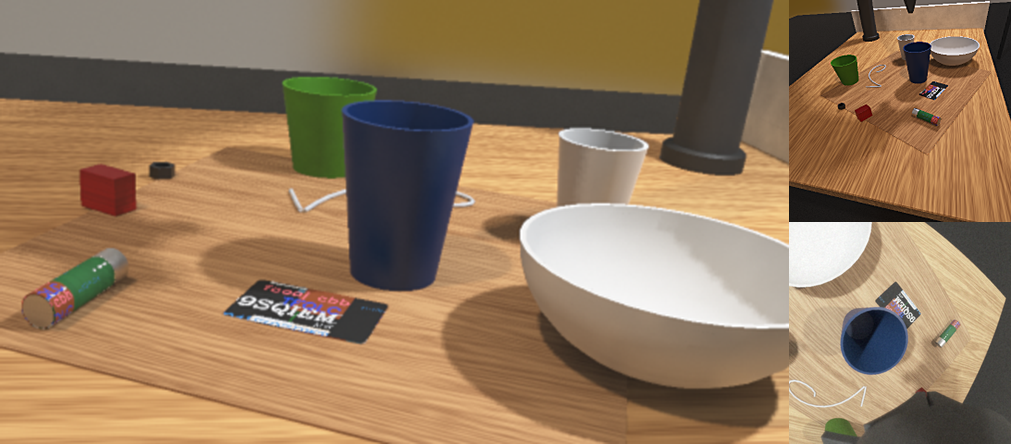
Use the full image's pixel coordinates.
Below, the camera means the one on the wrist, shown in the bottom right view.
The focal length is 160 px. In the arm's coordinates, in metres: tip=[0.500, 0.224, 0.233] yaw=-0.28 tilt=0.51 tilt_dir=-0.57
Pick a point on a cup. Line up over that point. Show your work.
Cup: pixel (873, 340)
Where the gripper would land: (864, 332)
Offset right in the picture ~ 0.009 m
Offset up in the picture ~ -0.008 m
Picture right, in the arm's axes = (cos(yaw), sin(yaw)) = (cos(-0.28), sin(-0.28)) = (0.961, -0.276)
Picture up, in the arm's axes = (-sin(yaw), cos(yaw)) = (0.276, 0.961)
Move = offset right * picture right + offset up * picture up = 0.009 * (0.961, -0.276) + (-0.008) * (0.276, 0.961) = (0.006, -0.010) m
Goal = tip + move = (0.500, 0.224) + (0.006, -0.010) = (0.506, 0.214) m
Distance to move = sqrt(0.006**2 + (-0.010)**2) = 0.012 m
Lined up already (within 0.02 m)? 0.012 < 0.02, so yes
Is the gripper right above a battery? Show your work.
Battery: pixel (947, 333)
Where the gripper would land: (864, 332)
Offset right in the picture ~ 0.177 m
Offset up in the picture ~ -0.021 m
Picture right, in the arm's axes = (cos(yaw), sin(yaw)) = (cos(-0.28), sin(-0.28)) = (0.961, -0.276)
Picture up, in the arm's axes = (-sin(yaw), cos(yaw)) = (0.276, 0.961)
Move = offset right * picture right + offset up * picture up = 0.177 * (0.961, -0.276) + (-0.021) * (0.276, 0.961) = (0.164, -0.069) m
Goal = tip + move = (0.500, 0.224) + (0.164, -0.069) = (0.664, 0.155) m
Distance to move = sqrt(0.164**2 + (-0.069)**2) = 0.178 m
Lined up (within 0.02 m)? 0.178 >= 0.02, so no
